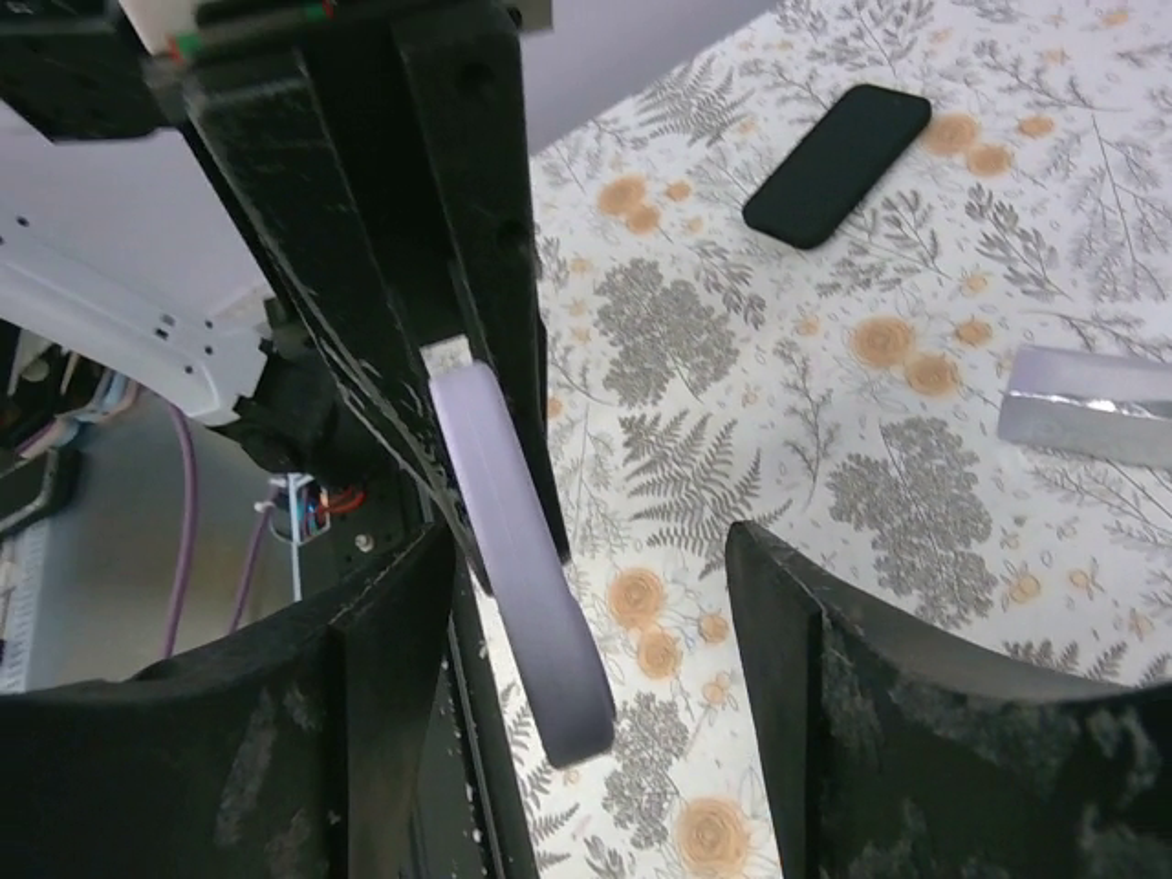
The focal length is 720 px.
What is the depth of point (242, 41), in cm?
12.6
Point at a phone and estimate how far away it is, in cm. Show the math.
Pixel: (856, 141)
Edge pixels: (772, 236), (899, 92)
Span in the image = sqrt((899 - 772)**2 + (236 - 92)**2) = 192 px
Physical span ~ 15.3 cm
Depth = focal length * physical span / span in the image = 720 * 15.3 / 192 = 57.4 cm
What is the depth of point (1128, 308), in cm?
42.5
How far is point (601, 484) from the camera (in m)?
0.52
